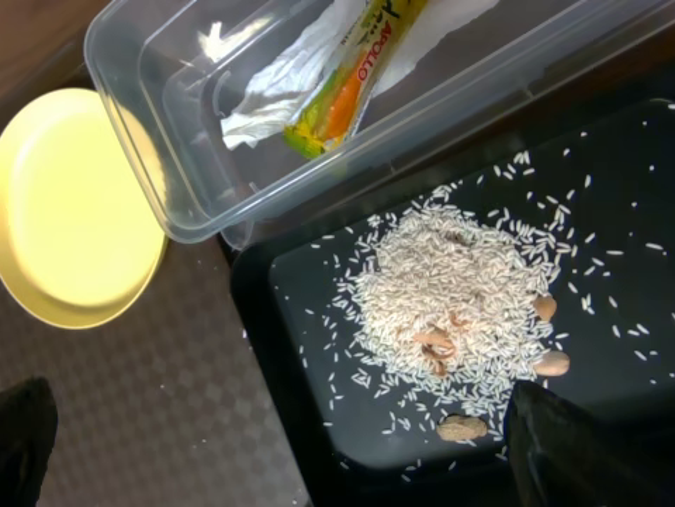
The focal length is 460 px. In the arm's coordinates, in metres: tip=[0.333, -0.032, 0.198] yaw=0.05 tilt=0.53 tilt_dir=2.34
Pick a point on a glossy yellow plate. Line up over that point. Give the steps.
Glossy yellow plate: at (73, 233)
Going straight down, the gripper lands at: (392, 297)
Error right in the image: about -0.255 m
Error up in the image: about 0.039 m
Image right, in the arm's axes = (cos(yaw), sin(yaw)) = (cos(0.05), sin(0.05)) = (0.999, 0.050)
Image up, in the arm's axes = (-sin(yaw), cos(yaw)) = (-0.050, 0.999)
Move = error right * image right + error up * image up = -0.255 * (0.999, 0.050) + 0.039 * (-0.050, 0.999) = (-0.257, 0.026) m
New position = tip + move = (0.333, -0.032) + (-0.257, 0.026) = (0.076, -0.006) m
Distance to move = sqrt((-0.257)^2 + 0.026^2) = 0.258 m
Lined up to begin with (within 0.02 m)? 0.258 >= 0.02, so no
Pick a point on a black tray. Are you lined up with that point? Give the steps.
Black tray: at (608, 385)
Going straight down, the gripper lands at: (392, 297)
Error right in the image: about 0.115 m
Error up in the image: about -0.042 m
Image right, in the arm's axes = (cos(yaw), sin(yaw)) = (cos(0.05), sin(0.05)) = (0.999, 0.050)
Image up, in the arm's axes = (-sin(yaw), cos(yaw)) = (-0.050, 0.999)
Move = error right * image right + error up * image up = 0.115 * (0.999, 0.050) + (-0.042) * (-0.050, 0.999) = (0.117, -0.036) m
New position = tip + move = (0.333, -0.032) + (0.117, -0.036) = (0.450, -0.068) m
Distance to move = sqrt(0.117^2 + (-0.036)^2) = 0.122 m
Lined up (within 0.02 m)? 0.122 >= 0.02, so no
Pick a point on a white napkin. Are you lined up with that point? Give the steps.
White napkin: at (283, 83)
Going straight down, the gripper lands at: (392, 297)
Error right in the image: about -0.066 m
Error up in the image: about 0.132 m
Image right, in the arm's axes = (cos(yaw), sin(yaw)) = (cos(0.05), sin(0.05)) = (0.999, 0.050)
Image up, in the arm's axes = (-sin(yaw), cos(yaw)) = (-0.050, 0.999)
Move = error right * image right + error up * image up = -0.066 * (0.999, 0.050) + 0.132 * (-0.050, 0.999) = (-0.073, 0.129) m
New position = tip + move = (0.333, -0.032) + (-0.073, 0.129) = (0.260, 0.097) m
Distance to move = sqrt((-0.073)^2 + 0.129^2) = 0.148 m
Lined up (within 0.02 m)? 0.148 >= 0.02, so no
